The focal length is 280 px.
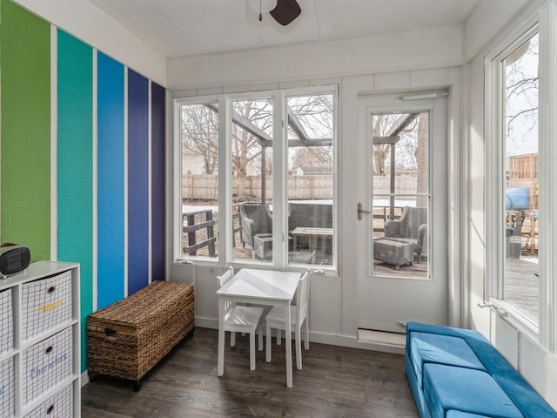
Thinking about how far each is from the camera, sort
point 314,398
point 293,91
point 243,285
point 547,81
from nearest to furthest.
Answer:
point 547,81 → point 314,398 → point 243,285 → point 293,91

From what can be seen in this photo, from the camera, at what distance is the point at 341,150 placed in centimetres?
257

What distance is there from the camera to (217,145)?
2.93 meters

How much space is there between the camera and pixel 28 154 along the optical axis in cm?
172

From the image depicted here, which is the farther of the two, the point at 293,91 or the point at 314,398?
the point at 293,91

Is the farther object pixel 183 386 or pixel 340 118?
pixel 340 118

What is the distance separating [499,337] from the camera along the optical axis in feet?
6.08

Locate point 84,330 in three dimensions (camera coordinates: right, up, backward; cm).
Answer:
(-142, -89, -208)

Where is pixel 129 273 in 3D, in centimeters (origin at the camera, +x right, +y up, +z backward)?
(-133, -57, -253)

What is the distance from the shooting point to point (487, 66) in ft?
6.56

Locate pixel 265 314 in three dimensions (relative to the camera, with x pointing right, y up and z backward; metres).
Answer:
(-0.12, -0.97, -2.60)

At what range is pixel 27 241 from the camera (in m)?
1.71

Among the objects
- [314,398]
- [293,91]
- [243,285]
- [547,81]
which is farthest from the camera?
[293,91]

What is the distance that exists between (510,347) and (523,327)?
0.72ft

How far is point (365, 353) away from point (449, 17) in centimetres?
284

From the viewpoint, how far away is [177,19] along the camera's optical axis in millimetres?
2291

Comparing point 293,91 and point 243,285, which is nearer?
point 243,285

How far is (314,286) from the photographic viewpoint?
267 centimetres

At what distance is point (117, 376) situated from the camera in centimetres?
203

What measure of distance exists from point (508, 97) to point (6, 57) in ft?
10.0

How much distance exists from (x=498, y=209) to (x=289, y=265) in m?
1.72

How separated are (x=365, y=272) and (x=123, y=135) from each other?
2.50 metres

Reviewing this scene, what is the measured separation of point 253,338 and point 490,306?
1684 millimetres
